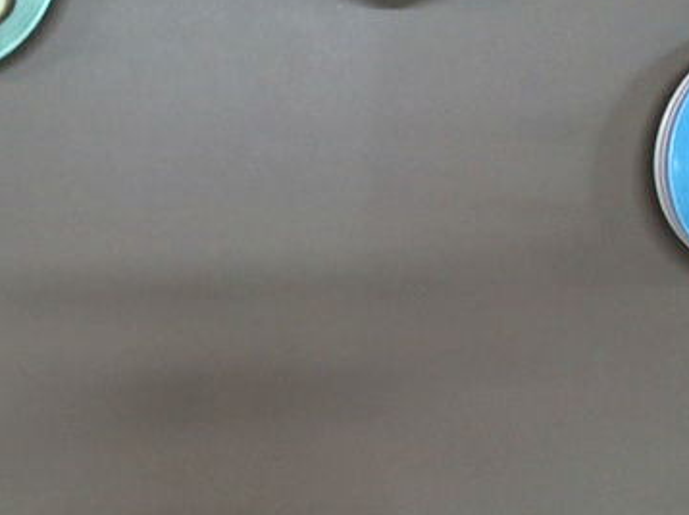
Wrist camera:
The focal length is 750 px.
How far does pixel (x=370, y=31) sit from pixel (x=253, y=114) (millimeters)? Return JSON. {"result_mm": 109}
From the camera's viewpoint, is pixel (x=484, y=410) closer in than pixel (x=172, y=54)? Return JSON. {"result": false}
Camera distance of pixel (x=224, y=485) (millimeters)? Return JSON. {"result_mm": 626}
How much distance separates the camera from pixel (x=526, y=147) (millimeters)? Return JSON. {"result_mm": 610}
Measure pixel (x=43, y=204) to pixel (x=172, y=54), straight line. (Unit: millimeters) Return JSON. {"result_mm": 153}
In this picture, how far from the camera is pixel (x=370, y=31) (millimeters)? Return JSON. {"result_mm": 577}
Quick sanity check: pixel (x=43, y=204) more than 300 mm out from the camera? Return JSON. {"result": true}
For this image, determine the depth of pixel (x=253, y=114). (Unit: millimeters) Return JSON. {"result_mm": 576}
